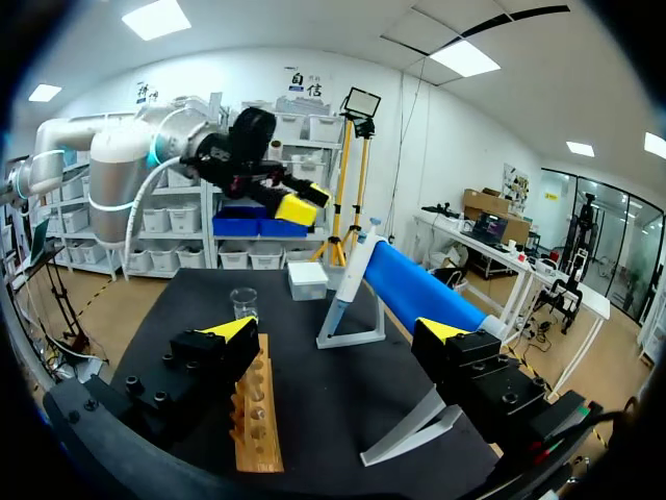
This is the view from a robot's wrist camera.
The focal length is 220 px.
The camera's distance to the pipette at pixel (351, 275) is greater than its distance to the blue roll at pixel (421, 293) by 0.12 m.
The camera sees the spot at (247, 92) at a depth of 1.80 m.
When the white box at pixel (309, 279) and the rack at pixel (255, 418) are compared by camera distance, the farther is the white box.
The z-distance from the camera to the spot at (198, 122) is 0.22 m.
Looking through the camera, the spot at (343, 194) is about 2.41 m away.
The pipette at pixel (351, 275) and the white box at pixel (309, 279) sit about 0.30 m from each other.
